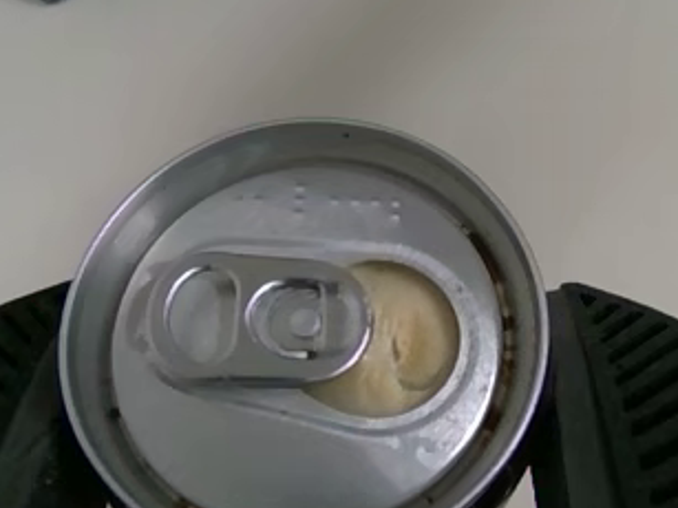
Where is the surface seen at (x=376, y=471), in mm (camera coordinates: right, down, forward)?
(4, 24, 97)

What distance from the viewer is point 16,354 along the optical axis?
0.356 ft

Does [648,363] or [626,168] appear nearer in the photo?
[648,363]

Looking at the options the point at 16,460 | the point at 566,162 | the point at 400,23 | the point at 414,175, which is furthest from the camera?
the point at 400,23

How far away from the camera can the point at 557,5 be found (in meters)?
0.399

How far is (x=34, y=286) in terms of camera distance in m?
0.315

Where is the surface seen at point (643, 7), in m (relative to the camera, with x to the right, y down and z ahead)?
(0.145, -0.117, 0.399)

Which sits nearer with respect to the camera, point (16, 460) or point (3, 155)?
point (16, 460)

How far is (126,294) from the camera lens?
0.110 m

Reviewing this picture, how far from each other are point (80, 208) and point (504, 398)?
0.859ft

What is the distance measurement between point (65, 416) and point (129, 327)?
13 millimetres

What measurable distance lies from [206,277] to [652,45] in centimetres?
33.7

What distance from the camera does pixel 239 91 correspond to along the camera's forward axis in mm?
366

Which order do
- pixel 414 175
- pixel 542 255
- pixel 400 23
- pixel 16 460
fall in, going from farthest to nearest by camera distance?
pixel 400 23, pixel 542 255, pixel 414 175, pixel 16 460

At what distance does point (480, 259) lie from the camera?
0.109 metres

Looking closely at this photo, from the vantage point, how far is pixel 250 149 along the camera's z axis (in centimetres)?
11.8

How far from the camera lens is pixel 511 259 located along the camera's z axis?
0.360 feet

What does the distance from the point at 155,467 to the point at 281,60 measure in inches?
11.71

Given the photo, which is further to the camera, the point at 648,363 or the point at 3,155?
the point at 3,155

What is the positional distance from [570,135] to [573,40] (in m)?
0.057

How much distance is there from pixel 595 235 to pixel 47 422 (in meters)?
0.267

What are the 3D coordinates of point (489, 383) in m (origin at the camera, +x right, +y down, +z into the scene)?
(0.018, 0.015, 0.102)

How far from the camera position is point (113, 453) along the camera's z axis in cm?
10.0
